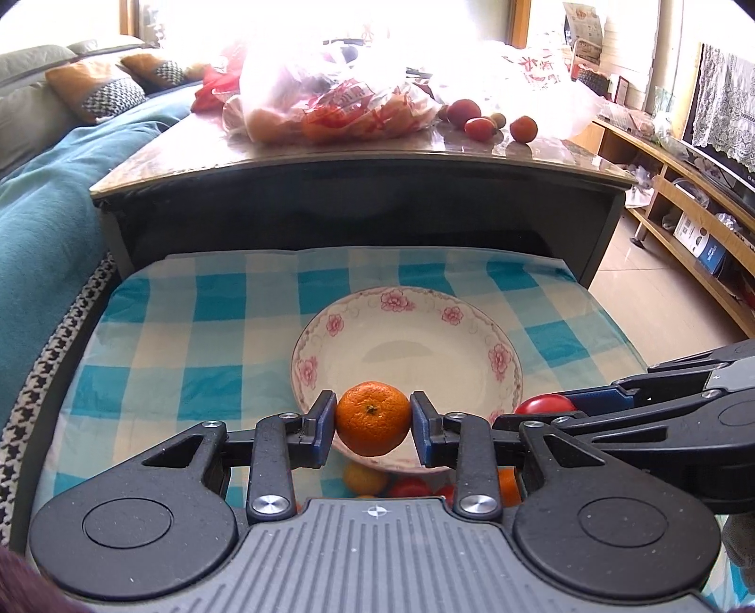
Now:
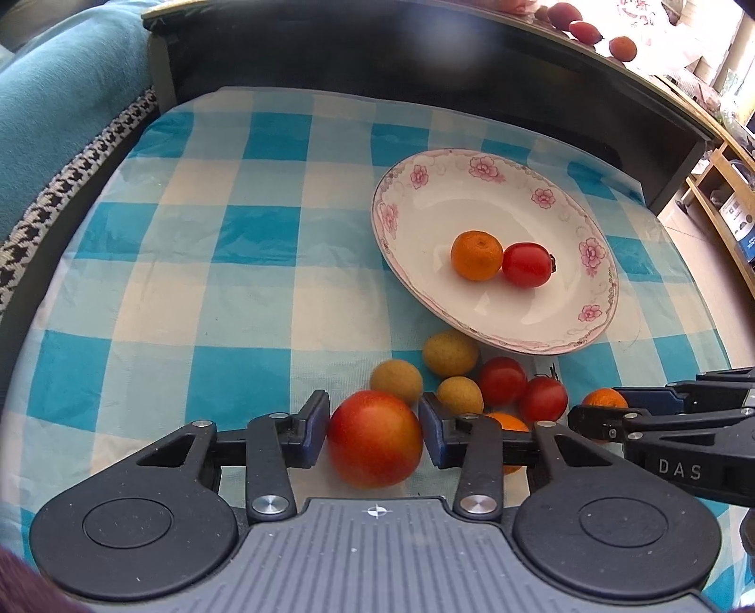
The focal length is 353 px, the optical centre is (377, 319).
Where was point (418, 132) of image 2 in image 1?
[339, 273]
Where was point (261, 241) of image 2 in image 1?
[213, 399]
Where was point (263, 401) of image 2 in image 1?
hidden
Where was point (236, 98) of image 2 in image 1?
[181, 265]
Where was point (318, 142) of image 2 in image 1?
[254, 298]
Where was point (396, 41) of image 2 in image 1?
[302, 196]
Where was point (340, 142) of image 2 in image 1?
[272, 295]
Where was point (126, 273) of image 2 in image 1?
[113, 429]
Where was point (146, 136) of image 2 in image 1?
[113, 300]
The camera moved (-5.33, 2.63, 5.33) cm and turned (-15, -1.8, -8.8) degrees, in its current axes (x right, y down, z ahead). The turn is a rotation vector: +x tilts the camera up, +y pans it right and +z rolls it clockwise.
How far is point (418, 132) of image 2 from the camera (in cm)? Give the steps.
In image 1: (339, 273)
Lens distortion: too large to triangulate
Depth by eye ≈ 30.2 cm
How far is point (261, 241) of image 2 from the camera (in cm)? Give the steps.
In image 1: (213, 399)
Lens distortion: too large to triangulate
Depth by eye ≈ 22.3 cm
